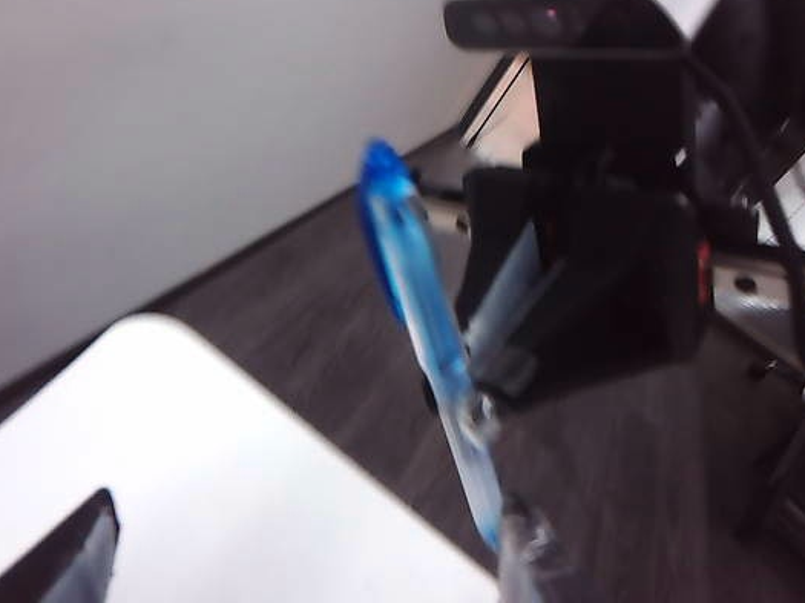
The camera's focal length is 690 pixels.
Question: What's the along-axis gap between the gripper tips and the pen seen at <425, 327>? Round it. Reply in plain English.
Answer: 8 centimetres forward.

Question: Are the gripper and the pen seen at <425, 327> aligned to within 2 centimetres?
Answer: No

